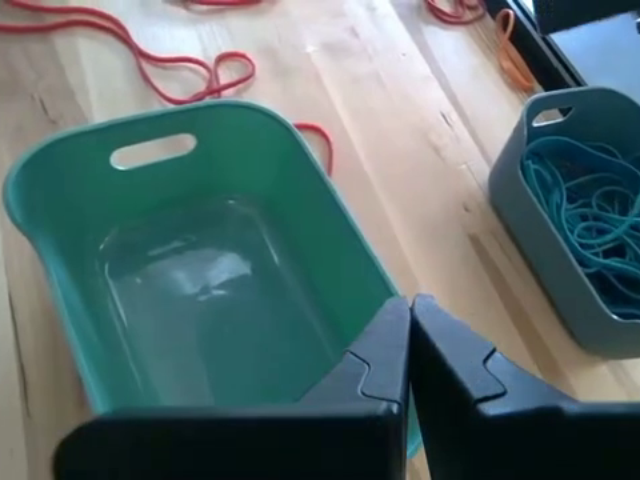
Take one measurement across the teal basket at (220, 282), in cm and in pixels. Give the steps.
Actual span ~ 10.4 cm
Opposite edges: (62, 317), (337, 199)
Span in the image = sqrt((337 - 62)**2 + (317 - 199)**2) = 299 px
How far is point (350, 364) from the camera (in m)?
0.069
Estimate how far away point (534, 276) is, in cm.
25.8
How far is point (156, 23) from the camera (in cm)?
26.6
